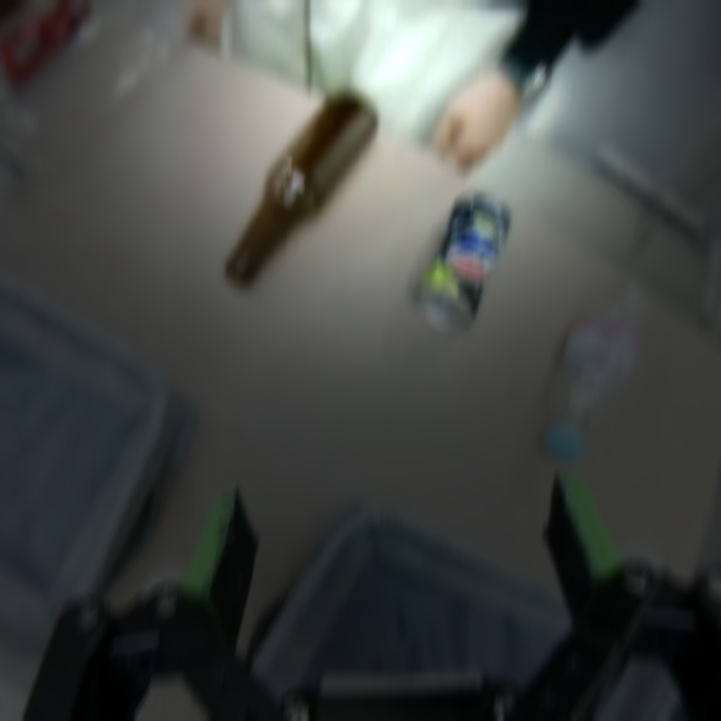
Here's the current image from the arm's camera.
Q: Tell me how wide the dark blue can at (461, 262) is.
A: 4 centimetres
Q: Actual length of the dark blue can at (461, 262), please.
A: 11 centimetres
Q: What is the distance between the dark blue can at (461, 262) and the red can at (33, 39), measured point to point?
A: 47 centimetres
